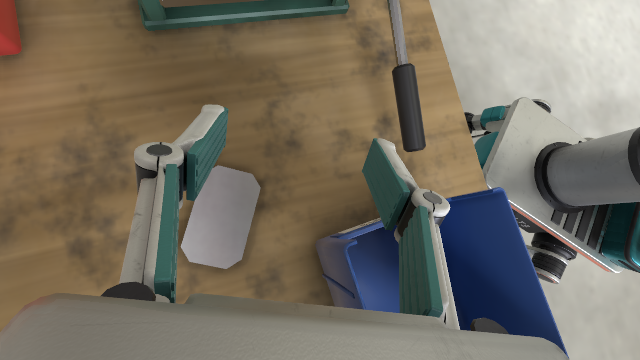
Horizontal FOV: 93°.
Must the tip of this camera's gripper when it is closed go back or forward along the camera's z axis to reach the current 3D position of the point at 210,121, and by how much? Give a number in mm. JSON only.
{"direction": "back", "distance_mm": 23}

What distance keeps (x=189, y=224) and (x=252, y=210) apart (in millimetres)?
63

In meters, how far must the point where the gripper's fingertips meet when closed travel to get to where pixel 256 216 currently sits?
0.178

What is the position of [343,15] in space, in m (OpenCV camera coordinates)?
(0.030, -0.212, 0.393)

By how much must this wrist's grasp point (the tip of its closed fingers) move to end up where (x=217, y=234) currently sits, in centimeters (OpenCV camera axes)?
(-9.2, 7.0, 13.7)

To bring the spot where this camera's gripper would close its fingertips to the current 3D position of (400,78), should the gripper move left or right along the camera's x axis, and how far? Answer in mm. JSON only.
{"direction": "right", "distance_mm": 94}

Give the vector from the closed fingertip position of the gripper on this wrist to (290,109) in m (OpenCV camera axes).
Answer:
(-0.023, -0.068, 0.187)

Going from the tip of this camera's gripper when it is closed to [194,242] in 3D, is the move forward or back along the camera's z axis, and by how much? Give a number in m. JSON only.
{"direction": "forward", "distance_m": 0.131}

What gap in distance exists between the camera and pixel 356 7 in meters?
0.400

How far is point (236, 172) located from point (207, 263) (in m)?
0.096

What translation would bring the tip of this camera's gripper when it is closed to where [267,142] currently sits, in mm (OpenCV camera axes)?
(-48, -28, 175)

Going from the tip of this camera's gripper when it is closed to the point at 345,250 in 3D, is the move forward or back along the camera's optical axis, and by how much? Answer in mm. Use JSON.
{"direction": "forward", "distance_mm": 47}

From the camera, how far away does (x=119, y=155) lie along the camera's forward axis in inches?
12.28

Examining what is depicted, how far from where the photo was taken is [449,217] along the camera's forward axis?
1.084 feet

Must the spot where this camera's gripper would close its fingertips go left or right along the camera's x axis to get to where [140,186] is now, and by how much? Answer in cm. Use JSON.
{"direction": "left", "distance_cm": 5.3}

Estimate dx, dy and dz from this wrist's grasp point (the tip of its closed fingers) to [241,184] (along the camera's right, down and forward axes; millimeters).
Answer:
(-71, 20, 150)

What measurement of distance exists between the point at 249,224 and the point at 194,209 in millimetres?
57

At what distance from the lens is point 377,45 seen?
397 millimetres

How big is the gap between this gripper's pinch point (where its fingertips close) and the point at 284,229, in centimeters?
18.0

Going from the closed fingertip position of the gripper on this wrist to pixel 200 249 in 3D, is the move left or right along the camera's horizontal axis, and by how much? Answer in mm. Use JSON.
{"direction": "left", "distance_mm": 108}
